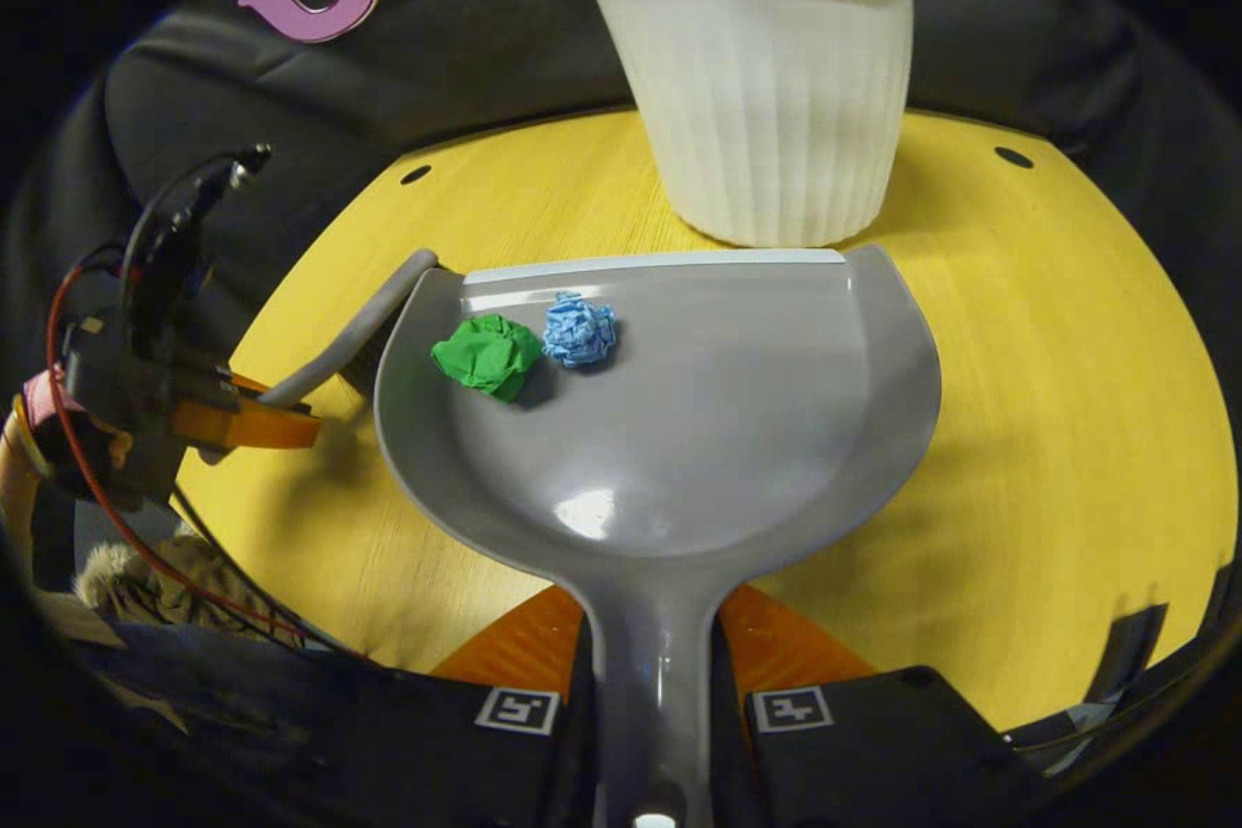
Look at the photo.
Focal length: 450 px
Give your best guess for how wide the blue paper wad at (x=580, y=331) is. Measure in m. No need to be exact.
0.03 meters wide.
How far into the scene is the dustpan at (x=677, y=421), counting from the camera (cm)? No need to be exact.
16 centimeters, roughly.
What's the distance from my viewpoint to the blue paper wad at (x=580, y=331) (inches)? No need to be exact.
I'd say 7 inches.
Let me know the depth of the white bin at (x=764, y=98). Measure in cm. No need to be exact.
Maybe 17 centimeters.
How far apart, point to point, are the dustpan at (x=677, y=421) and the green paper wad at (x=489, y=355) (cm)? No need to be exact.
Roughly 8 centimeters in a straight line.
